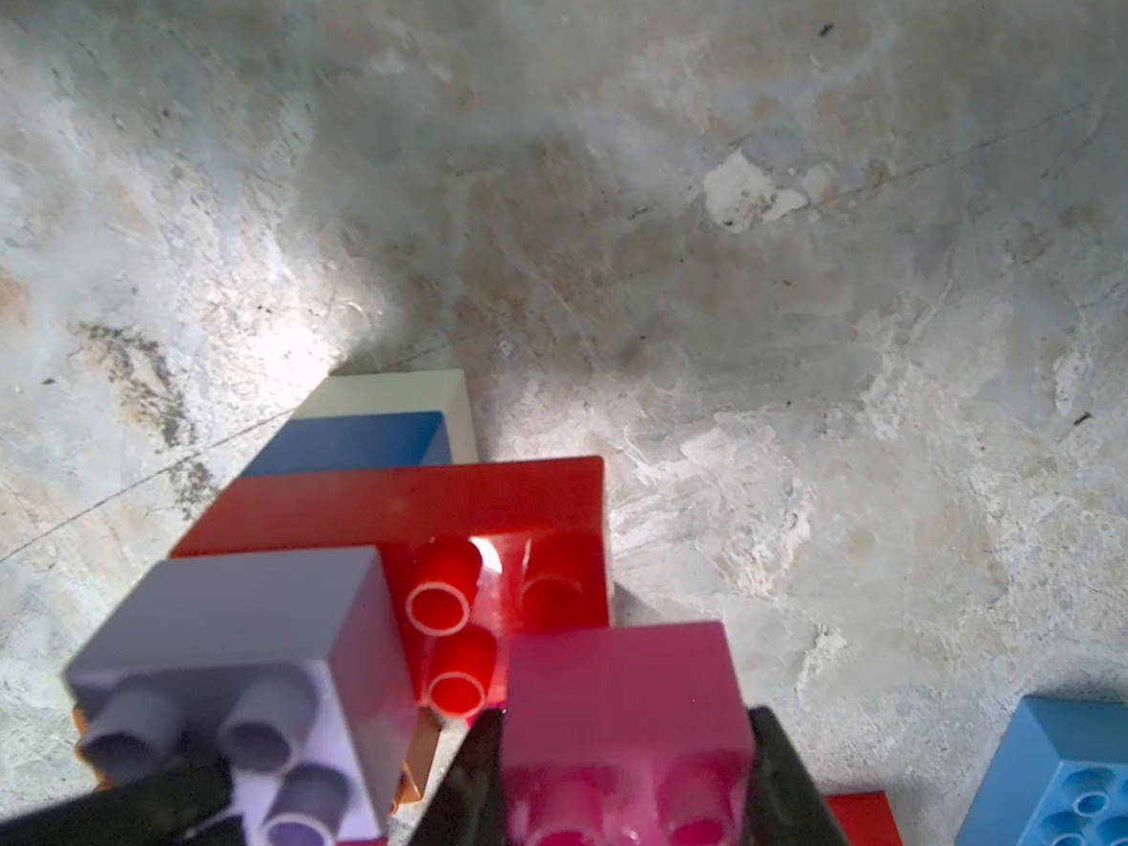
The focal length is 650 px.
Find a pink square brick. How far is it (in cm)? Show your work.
Pixel: (626, 734)
Opposite edges: (506, 792), (749, 769)
Size in pixels = √((749 − 506)² + (792 − 769)²) = 244 px
True size ≈ 2.9 cm
Depth = focal length × true size ÷ size in pixels = 650 × 2.9 ÷ 244 = 7.7 cm
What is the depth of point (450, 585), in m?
0.090
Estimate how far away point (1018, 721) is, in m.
0.187
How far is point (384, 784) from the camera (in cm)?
8.7
